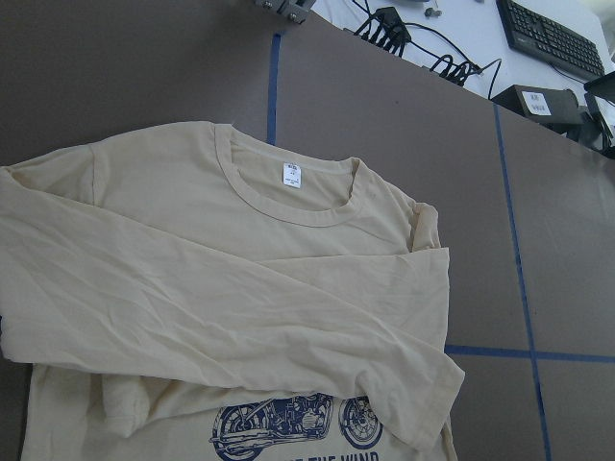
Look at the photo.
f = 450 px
From the camera, how far is the spot at pixel (268, 327)? I need it in centimetres. Leave out the unit. 40.4
From the camera, how far is the spot at pixel (132, 374)? I need it in centimetres. Leave out the unit. 33.1
From the camera, how far is the spot at pixel (309, 341)? I need it in centimetres. Leave out the unit. 41.6
From the camera, how far is the spot at pixel (33, 177)? I need it in centimetres. Leave out the unit. 34.1
From the camera, how far is the spot at pixel (532, 45)? I need it in centimetres. Leave out the unit. 108.7
From the camera, how far is the spot at pixel (504, 325)? I need it in centimetres. Leave out the unit. 58.6
camera to the spot at pixel (118, 17) distance pls
I need it in centimetres. Leave out the unit. 42.1
How far is the spot at pixel (118, 17) away from the spot at pixel (309, 341)? I need it in centimetres. Leave out the unit. 35.4
